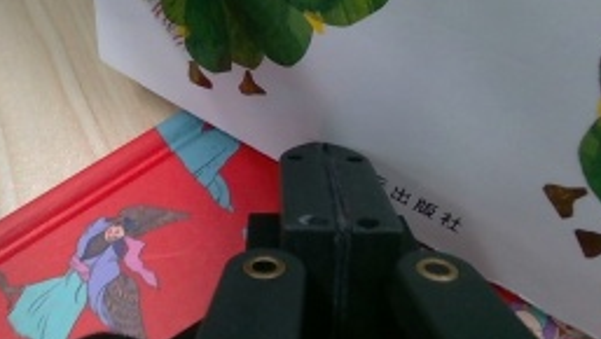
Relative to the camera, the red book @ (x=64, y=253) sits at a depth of 4.3 in.
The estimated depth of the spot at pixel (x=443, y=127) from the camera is 3.0 in.
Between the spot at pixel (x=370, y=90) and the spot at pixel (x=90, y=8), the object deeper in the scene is the spot at pixel (x=90, y=8).
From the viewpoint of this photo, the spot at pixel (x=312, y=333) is 2.8 in away.
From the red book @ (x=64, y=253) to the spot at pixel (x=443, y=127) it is 3.3 in.
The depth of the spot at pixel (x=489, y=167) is 3.0 in.
